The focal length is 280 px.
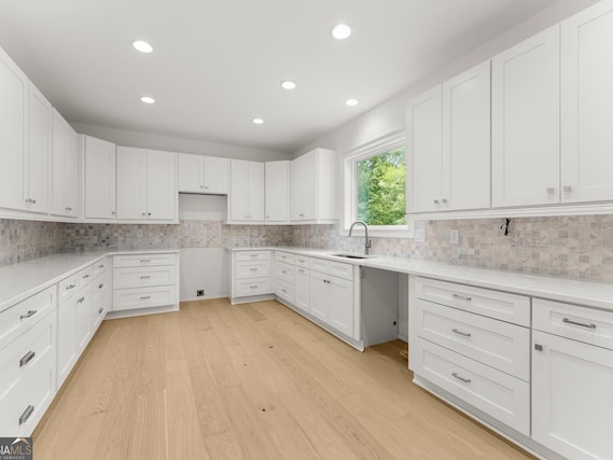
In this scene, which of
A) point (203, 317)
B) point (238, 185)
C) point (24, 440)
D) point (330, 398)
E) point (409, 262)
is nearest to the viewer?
point (24, 440)

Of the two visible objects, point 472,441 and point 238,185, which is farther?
point 238,185

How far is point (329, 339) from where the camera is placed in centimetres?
297

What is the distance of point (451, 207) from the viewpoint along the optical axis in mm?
2060

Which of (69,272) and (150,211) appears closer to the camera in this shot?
(69,272)

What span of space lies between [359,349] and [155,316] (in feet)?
8.96

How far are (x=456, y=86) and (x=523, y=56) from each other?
0.42m

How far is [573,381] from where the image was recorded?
1.27m

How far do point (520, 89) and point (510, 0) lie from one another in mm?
592

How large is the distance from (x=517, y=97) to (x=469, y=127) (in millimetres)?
313

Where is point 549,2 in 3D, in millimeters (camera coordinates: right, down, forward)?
(1535, -1432, 1750)

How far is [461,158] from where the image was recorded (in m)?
2.00

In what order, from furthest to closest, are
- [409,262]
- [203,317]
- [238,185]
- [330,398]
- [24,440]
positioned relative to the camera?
[238,185], [203,317], [409,262], [330,398], [24,440]

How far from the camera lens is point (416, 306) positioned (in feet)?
6.75

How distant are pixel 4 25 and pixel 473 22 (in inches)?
127

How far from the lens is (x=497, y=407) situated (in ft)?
5.10

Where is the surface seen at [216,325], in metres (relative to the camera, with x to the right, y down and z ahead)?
(-1.09, 1.15, 3.38)

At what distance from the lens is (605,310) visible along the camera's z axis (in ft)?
3.85

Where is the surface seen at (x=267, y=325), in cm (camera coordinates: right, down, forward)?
(-46, 115, 337)

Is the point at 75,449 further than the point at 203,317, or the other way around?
the point at 203,317

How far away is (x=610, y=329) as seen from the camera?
1163mm

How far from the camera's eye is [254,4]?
1.77 m

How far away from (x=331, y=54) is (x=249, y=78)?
83cm
